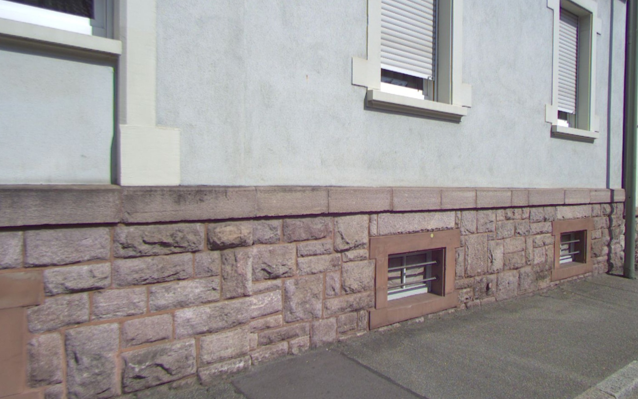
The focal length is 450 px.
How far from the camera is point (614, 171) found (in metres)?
7.10

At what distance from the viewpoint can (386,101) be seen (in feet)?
13.4

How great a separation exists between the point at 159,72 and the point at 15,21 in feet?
2.64

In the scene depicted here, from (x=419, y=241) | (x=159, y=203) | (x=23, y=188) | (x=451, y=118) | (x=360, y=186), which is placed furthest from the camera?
(x=451, y=118)

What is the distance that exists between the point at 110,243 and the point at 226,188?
2.55ft

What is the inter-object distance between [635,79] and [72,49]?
8.40m

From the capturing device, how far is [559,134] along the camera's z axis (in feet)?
19.8

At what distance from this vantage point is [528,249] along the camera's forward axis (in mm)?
5563

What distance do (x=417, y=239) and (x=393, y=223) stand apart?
1.26 feet

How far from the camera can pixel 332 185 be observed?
148 inches

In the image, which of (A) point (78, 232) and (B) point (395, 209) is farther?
(B) point (395, 209)

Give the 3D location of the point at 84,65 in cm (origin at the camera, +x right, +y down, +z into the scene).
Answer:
(-138, -76, 274)

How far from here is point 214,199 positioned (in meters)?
3.06

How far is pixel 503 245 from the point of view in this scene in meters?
5.20

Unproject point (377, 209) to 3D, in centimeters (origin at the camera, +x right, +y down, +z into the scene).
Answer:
(52, 8, 400)

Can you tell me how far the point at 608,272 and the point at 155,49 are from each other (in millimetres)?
7257

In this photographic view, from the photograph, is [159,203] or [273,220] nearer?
[159,203]

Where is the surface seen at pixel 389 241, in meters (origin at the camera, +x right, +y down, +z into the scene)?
(0.64, 0.37, 4.13)

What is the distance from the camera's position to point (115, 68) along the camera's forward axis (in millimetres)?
2828

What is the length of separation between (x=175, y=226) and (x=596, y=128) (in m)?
6.50

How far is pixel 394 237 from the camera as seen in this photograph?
4.18 m

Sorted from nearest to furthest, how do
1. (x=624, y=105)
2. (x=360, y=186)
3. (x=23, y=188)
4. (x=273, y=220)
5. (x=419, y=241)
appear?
(x=23, y=188) < (x=273, y=220) < (x=360, y=186) < (x=419, y=241) < (x=624, y=105)

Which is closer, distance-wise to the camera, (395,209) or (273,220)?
(273,220)
